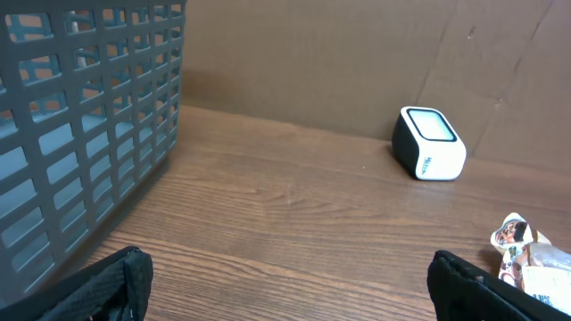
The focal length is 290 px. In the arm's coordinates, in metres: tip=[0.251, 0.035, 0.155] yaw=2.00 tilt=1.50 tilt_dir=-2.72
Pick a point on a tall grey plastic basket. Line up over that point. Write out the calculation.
Tall grey plastic basket: at (80, 134)
Where the gripper would land: below the picture
Offset right in the picture ≈ -0.145 m
Offset up in the picture ≈ 0.123 m
Picture right, in the arm's axes = (cos(yaw), sin(yaw)) = (cos(2.00), sin(2.00)) = (-0.416, 0.909)
Picture up, in the arm's axes = (-sin(yaw), cos(yaw)) = (-0.909, -0.416)
Move = offset right × picture right + offset up × picture up = -0.145 × (-0.416, 0.909) + 0.123 × (-0.909, -0.416) = (-0.051, -0.183) m
Goal = tip + move = (0.251, 0.035) + (-0.051, -0.183) = (0.200, -0.148) m
Length of the move = √((-0.051)² + (-0.183)²) = 0.190 m
Lined up before moving (within 0.02 m)? 0.190 ≥ 0.02, so no
